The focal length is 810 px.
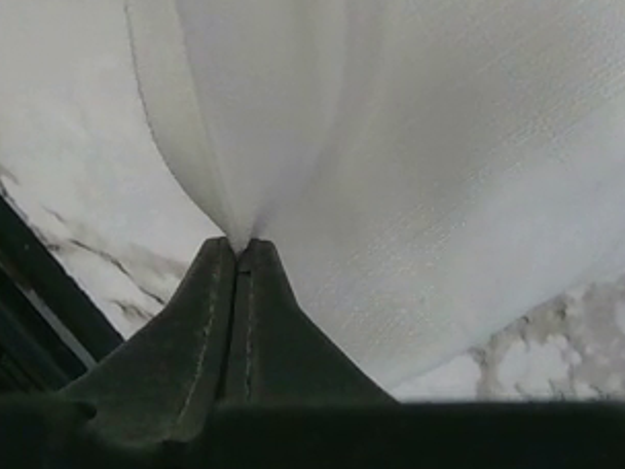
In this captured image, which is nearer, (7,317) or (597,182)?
(597,182)

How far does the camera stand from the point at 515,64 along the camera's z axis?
19.3 cm

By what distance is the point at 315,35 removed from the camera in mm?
191

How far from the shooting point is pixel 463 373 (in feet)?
0.910

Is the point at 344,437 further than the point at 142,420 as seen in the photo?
No

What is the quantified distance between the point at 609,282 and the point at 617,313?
0.014 m

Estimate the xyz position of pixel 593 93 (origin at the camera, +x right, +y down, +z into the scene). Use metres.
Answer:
(0.068, -0.034, 0.196)

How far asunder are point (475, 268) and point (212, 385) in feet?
0.488

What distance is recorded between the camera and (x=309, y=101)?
196 millimetres

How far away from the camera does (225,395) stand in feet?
0.271

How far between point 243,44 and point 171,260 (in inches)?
3.38

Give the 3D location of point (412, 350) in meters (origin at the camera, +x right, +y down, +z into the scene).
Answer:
(0.028, 0.032, 0.235)

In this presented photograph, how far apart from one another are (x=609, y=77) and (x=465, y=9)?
0.128ft

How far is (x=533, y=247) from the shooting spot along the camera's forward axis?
22.2 centimetres

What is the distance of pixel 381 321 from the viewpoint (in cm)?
22.2

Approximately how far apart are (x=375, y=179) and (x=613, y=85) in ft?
0.203

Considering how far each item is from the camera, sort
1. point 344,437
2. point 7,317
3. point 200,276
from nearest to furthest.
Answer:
point 344,437
point 200,276
point 7,317

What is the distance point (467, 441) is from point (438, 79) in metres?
0.170

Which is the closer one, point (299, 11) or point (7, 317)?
point (299, 11)

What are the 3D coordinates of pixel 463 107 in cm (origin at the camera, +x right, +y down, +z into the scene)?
(3.7, -3.1, 19.9)

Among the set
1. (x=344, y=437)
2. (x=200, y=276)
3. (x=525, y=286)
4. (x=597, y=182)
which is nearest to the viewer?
(x=344, y=437)

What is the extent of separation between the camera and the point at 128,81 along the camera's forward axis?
0.209 m

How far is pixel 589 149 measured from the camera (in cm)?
20.4
